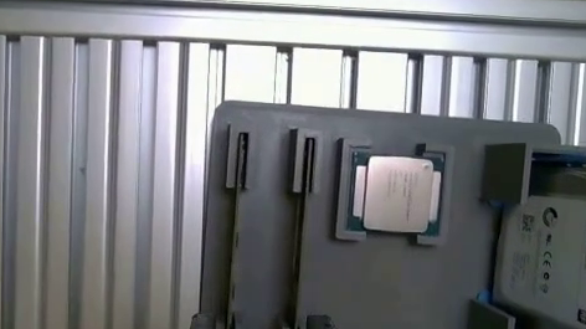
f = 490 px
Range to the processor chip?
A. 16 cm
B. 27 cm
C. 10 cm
B
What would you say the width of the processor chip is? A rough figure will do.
4 cm
